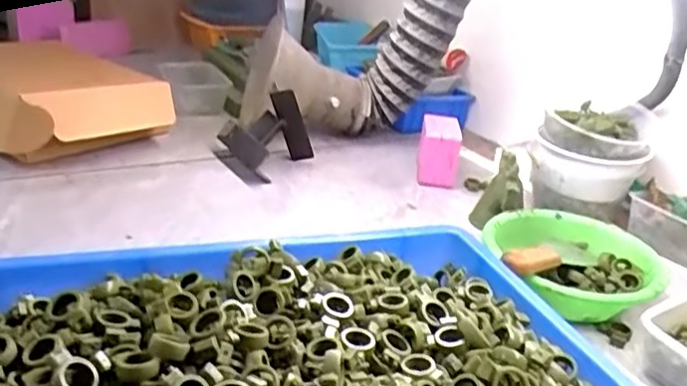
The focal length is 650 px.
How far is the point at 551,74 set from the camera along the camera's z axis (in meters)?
1.24

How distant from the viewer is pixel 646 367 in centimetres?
65.4

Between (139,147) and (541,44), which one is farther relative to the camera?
(541,44)

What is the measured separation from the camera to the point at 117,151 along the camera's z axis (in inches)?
40.07

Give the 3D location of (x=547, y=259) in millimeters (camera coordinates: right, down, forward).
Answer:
(222, 72, 706)

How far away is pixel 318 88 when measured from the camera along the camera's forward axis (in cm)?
112.1

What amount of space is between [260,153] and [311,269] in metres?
0.44

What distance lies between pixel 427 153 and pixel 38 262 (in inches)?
23.86

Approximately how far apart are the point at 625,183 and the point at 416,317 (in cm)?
51.9

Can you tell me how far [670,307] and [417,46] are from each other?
572mm

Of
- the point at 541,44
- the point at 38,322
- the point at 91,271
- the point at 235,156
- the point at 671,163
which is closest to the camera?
the point at 38,322

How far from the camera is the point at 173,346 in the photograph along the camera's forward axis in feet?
1.40

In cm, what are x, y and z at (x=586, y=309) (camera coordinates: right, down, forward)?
(26.1, 12.5, 69.3)

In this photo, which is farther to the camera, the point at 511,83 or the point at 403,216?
the point at 511,83

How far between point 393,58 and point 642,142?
0.41 metres

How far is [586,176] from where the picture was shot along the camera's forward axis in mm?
910

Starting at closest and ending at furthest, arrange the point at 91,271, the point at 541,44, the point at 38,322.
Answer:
the point at 38,322
the point at 91,271
the point at 541,44

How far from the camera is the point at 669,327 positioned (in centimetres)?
67.0

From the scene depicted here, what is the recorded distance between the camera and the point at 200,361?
432 mm

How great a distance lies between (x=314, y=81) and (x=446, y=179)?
0.920 ft

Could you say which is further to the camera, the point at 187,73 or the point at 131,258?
the point at 187,73

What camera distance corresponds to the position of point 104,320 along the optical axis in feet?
1.60

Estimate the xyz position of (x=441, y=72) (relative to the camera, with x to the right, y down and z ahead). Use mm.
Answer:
(176, -217, 1161)
